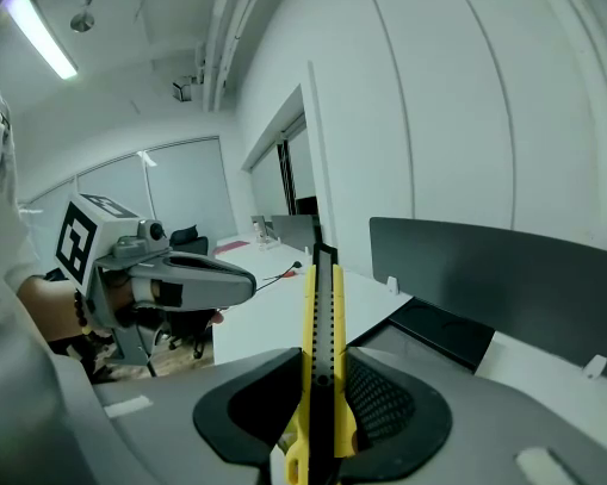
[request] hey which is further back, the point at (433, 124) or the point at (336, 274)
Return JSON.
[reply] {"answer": "point at (433, 124)"}
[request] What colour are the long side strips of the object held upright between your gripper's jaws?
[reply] Yellow
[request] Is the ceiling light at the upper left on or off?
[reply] On
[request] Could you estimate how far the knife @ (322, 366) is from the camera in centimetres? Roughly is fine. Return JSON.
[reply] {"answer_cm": 10}
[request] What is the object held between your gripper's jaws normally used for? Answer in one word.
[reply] Cutting
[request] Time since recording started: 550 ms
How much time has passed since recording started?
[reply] 550 ms have passed since recording started.
